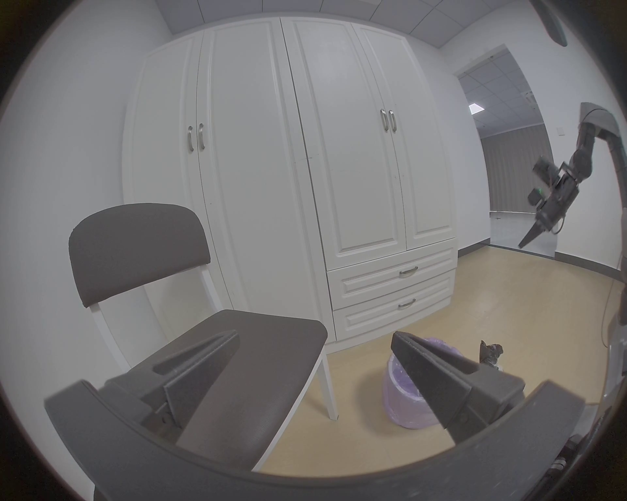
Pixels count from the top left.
Input: The surface at (401, 254) vs the surface at (270, 262): is the first one farther from the camera?
Output: Yes.
Input: how far is the surface at (220, 326) from the surface at (401, 254) in real life
Measure in millimeters.
Output: 755 mm.
Input: what is distance of the surface at (220, 326) to the camera
Measure in millimeters.
Output: 391 mm.
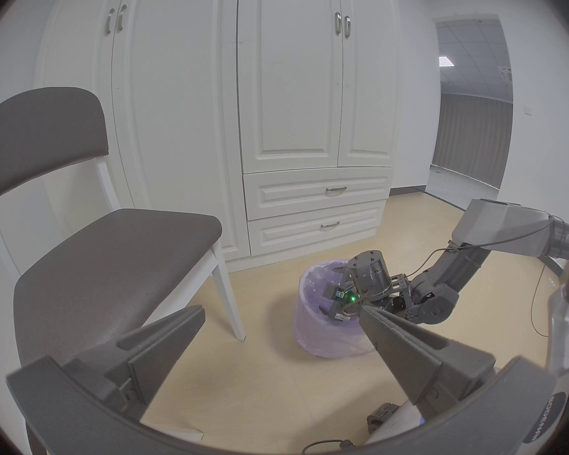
Input: The surface at (292, 348) vs the surface at (207, 273): is the first one farther from the camera?
Output: Yes.
Input: how far is the surface at (186, 140) from the surface at (207, 273) in real life
Measure in millimeters.
Output: 423 mm.
Input: what is distance of the surface at (343, 198) to the camera
Measure in millimeters.
Output: 788 mm.
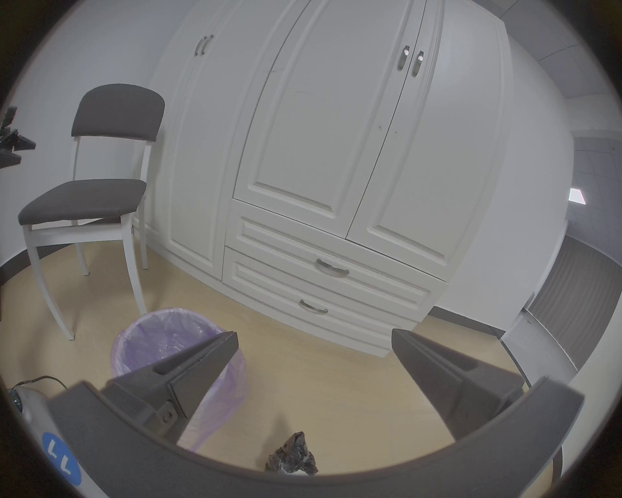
Input: how far is the surface at (366, 207) from the surface at (413, 275) in real life
Measure in millimeters.
Output: 266 mm.
Input: what is distance of the surface at (287, 204) to the camera
Measure in millimeters.
Output: 502 mm.
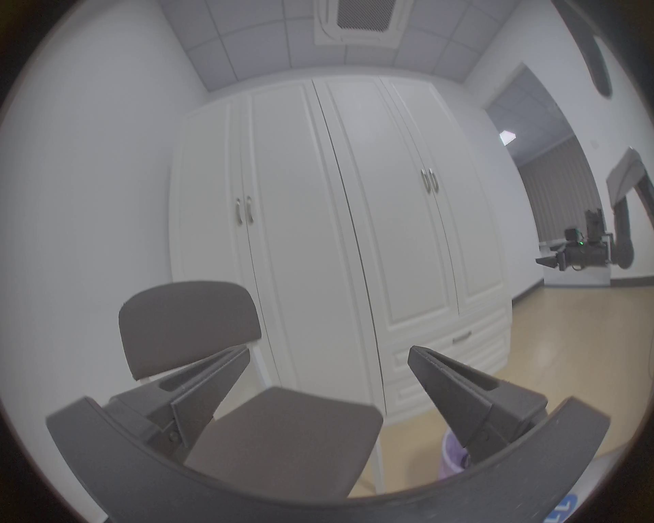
Input: how far is the surface at (222, 147) from the surface at (217, 167) in real life
Measure in millimeters.
Output: 113 mm.
Input: what is distance of the surface at (383, 266) to the camera
Measure in millimeters.
Output: 649 mm.
